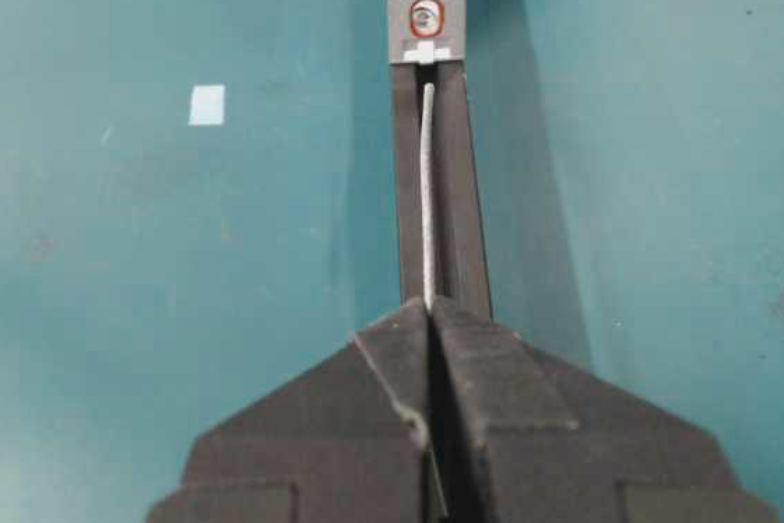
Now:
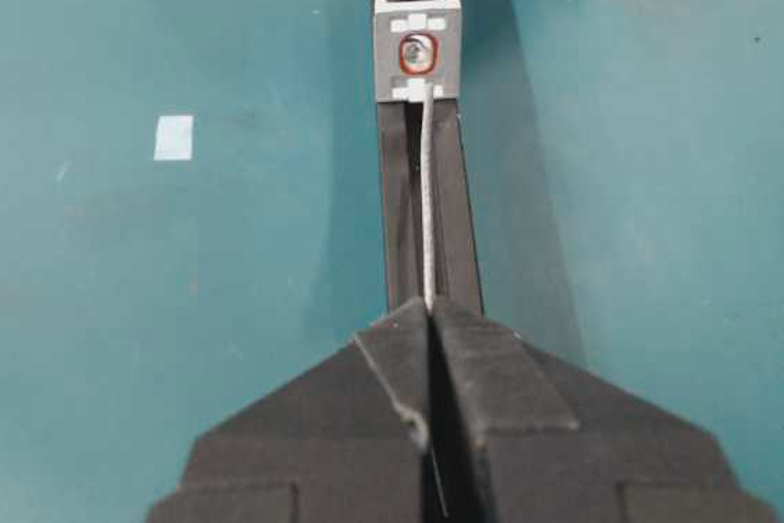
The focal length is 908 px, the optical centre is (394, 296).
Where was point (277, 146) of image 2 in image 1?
[301, 111]
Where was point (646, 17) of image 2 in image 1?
out of view
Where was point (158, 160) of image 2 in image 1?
[192, 124]
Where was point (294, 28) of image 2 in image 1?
[316, 6]
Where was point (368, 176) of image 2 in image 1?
[384, 138]
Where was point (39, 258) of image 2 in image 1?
[86, 210]
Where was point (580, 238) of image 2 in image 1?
[578, 191]
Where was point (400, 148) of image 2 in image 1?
[411, 105]
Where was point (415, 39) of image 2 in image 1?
[424, 4]
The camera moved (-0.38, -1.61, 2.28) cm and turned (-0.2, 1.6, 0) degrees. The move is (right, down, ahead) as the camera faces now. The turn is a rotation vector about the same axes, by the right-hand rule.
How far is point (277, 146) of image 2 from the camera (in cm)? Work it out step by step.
Match in image 1: (301, 111)
Lens distortion: small
Corrected for the turn = (301, 111) rotated by (0.2, -1.6, 0) degrees = (275, 107)
Disparity in y = 107 - 146 = -39 px
Pixels from centre = 107 - 296 = -189 px
Depth = (focal length × move down - pixels from centre × move ahead) / disparity = (908 × (-1.61) - (-189) × 2.28) / (-39) = (-1461.88 - (-430.92)) / (-39) = -1030.96 / (-39) = 26.4 cm
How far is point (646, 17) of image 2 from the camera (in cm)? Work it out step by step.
Match in image 1: out of view, so can't triangulate
Depth by eye ≈ 29.5 cm
